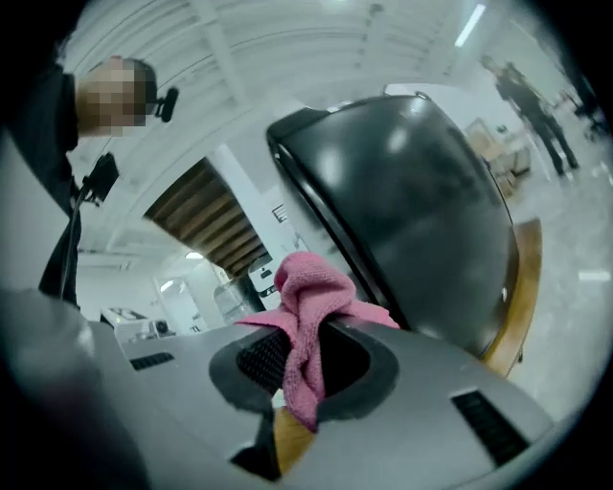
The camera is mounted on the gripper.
How much further from the lens than the surface at column 223, row 125 is the surface at column 238, row 256? In feet, please. -> 5.1 ft
What's the distance from my viewpoint to the surface at column 215, row 201? In feet, please. -> 6.6 ft
Estimate the camera's range to the surface at column 250, row 243. In feet, please. -> 9.1 ft
